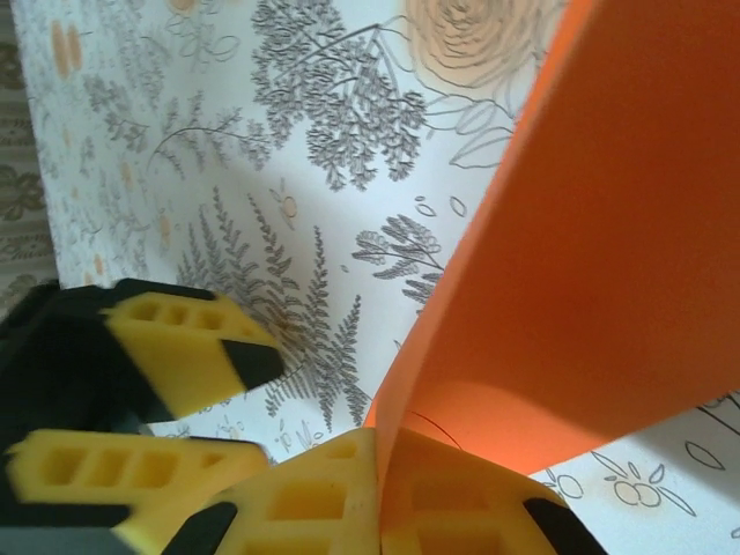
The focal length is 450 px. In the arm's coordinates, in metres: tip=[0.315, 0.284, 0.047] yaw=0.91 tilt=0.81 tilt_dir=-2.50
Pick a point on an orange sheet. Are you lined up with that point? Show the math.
Orange sheet: at (579, 320)
Going straight down, the gripper lands at: (456, 401)
Offset right in the picture: about 0.026 m
Offset up in the picture: about 0.027 m
Picture right, in the arm's axes = (cos(yaw), sin(yaw)) = (cos(0.91), sin(0.91)) = (0.614, 0.790)
Picture up, in the arm's axes = (-sin(yaw), cos(yaw)) = (-0.790, 0.614)
Move = offset right * picture right + offset up * picture up = 0.026 * (0.614, 0.790) + 0.027 * (-0.790, 0.614) = (-0.005, 0.037) m
New position = tip + move = (0.315, 0.284) + (-0.005, 0.037) = (0.310, 0.321) m
Length of the move = sqrt((-0.005)^2 + 0.037^2) = 0.037 m
Lined up (within 0.02 m)? 0.037 >= 0.02, so no
